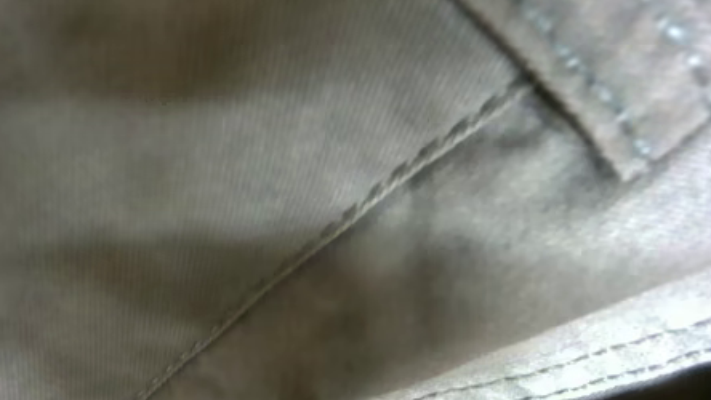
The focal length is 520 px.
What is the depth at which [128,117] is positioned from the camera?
65 millimetres

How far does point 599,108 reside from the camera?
76mm

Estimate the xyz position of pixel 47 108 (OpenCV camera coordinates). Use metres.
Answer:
(-0.038, -0.011, 0.063)

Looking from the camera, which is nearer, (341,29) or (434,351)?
(341,29)

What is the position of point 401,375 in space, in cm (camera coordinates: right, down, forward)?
(0.8, 3.1, 9.0)

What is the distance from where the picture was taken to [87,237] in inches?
2.80

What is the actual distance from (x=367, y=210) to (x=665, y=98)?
45 millimetres

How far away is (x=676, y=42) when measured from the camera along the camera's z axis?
74 millimetres

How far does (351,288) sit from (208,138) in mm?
33

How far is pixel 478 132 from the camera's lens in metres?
0.076

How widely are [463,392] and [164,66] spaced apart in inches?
3.11

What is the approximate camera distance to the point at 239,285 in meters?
0.079

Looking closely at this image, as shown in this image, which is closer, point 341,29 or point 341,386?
point 341,29

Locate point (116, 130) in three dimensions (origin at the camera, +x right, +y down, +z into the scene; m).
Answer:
(-0.031, -0.009, 0.065)

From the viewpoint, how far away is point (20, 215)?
0.067 meters

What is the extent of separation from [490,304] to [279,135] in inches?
1.79

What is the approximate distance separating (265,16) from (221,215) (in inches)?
1.07

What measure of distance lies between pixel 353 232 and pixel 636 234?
0.045 meters

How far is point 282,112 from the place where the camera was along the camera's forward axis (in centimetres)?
6.7

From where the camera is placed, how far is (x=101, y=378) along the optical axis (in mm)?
79
